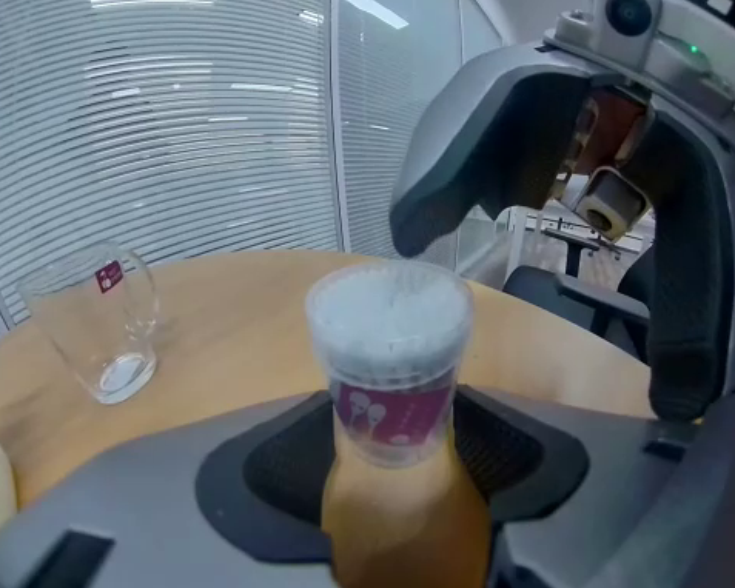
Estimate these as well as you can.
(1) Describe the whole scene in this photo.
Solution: A robot gripper is over a round wooden table in an office, with a clear container with a white top and a purple label held at its near finger. A clear glass mug stands on the table to the left. Behind are glass panels with horizontal blinds, and dark office chairs can be seen to the right.
(2) what is distance of the spot at (381,388) to the camera
Tell me briefly.
Solution: About 64 mm from the camera.
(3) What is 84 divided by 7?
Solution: 84 divided by 7 is 12.
(4) What distance is the container at (390,365) from the camera at? Tell me briefly.
Solution: I'd estimate 61 mm.
(5) Okay, the spot at (362,99) versus the spot at (265,408): which one's closer to the camera? Tell me briefly.
Solution: The spot at (265,408).
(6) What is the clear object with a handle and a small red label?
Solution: It is a glass mug.
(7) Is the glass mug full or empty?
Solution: Empty.
